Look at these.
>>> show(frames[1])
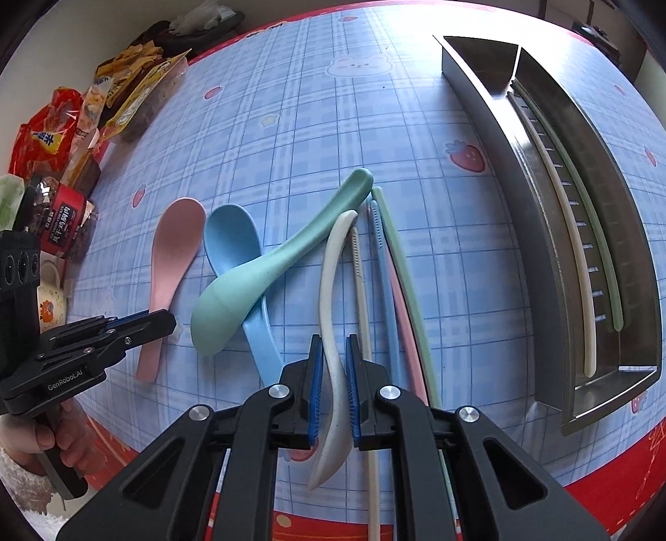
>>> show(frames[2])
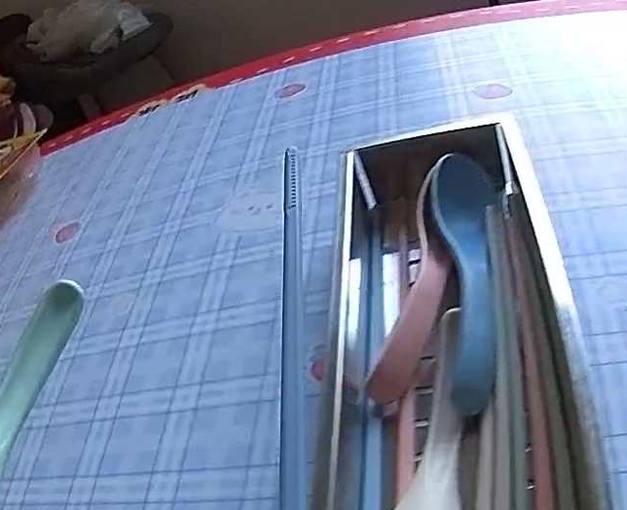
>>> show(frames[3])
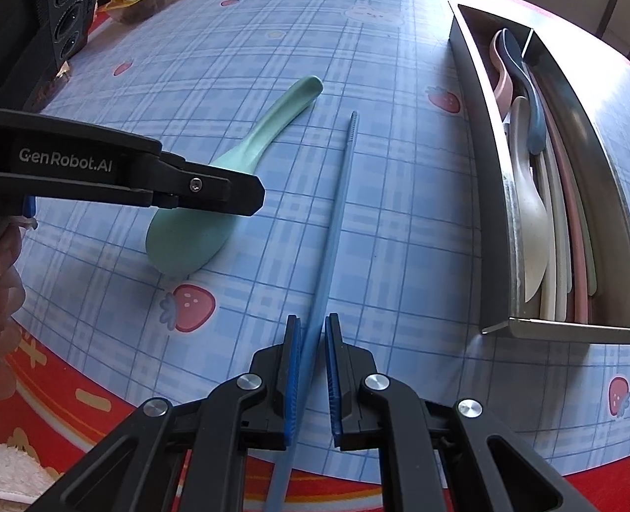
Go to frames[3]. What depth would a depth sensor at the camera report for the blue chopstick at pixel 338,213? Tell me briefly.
Its depth is about 15.1 cm.

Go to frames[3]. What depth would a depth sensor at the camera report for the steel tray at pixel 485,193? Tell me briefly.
That's 13.8 cm.

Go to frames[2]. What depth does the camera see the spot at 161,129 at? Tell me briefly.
Depth: 55.9 cm.

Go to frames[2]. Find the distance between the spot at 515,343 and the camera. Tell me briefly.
That's 24.4 cm.

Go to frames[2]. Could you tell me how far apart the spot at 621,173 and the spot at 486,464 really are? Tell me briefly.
Somewhere around 20.0 cm.

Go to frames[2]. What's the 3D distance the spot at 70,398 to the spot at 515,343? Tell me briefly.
Estimated: 24.7 cm.

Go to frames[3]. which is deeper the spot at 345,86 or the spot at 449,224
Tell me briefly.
The spot at 345,86 is the more distant one.

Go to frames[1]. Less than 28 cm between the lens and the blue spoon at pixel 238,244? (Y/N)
Y

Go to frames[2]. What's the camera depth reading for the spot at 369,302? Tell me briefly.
I'd say 28.2 cm.

